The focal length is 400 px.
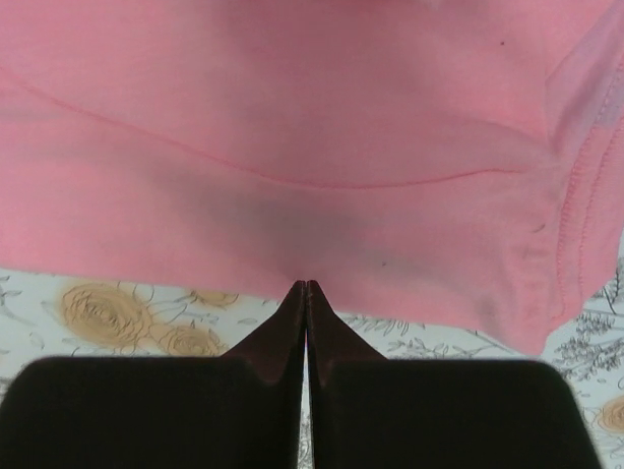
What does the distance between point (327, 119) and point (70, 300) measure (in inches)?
5.57

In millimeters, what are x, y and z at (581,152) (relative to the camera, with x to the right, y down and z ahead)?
(92, -28, 136)

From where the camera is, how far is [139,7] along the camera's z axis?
0.374ft

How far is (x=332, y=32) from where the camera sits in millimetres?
118

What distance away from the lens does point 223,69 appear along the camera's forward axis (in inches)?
4.87

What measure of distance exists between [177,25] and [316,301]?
91 millimetres

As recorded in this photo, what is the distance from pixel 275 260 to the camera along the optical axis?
0.161m

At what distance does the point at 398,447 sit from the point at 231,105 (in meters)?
0.120

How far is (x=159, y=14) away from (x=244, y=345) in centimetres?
9.7

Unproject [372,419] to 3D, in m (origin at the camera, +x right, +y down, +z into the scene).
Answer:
(0.005, 0.014, 0.031)

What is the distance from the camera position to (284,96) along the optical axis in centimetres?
12.8

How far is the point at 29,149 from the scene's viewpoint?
0.138m

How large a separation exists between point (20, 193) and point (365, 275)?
0.444 ft

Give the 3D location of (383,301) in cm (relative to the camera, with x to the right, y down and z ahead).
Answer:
(3.1, 2.9, 17.2)

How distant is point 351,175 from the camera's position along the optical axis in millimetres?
142

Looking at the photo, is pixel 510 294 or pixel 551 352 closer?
pixel 510 294

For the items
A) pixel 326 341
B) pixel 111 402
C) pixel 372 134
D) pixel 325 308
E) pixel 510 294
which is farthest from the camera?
pixel 510 294

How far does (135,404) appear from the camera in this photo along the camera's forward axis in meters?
0.031

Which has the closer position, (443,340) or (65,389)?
(65,389)

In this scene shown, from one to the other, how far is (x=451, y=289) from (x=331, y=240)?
0.055 meters

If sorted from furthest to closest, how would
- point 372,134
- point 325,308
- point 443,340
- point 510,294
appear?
point 443,340, point 510,294, point 372,134, point 325,308

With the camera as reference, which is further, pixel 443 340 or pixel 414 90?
pixel 443 340

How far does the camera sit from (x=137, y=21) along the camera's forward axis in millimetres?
116
